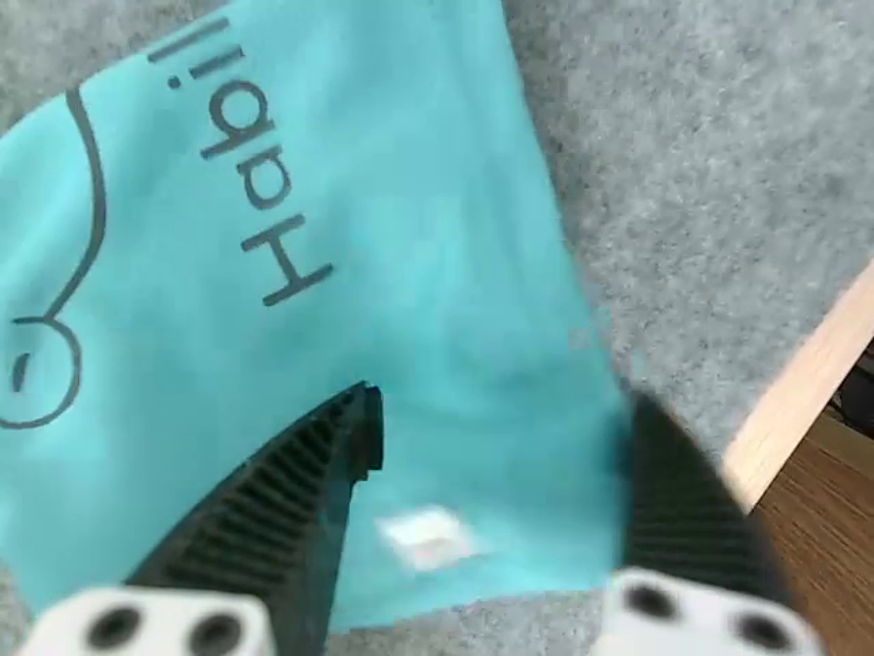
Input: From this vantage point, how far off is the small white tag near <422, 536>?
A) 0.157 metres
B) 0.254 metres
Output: A)
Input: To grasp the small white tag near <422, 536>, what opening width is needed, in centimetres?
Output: 2.1 centimetres
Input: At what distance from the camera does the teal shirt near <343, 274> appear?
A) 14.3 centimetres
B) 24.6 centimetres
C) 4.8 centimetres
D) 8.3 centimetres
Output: A)
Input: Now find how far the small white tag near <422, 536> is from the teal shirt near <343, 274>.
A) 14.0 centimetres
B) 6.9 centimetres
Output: B)
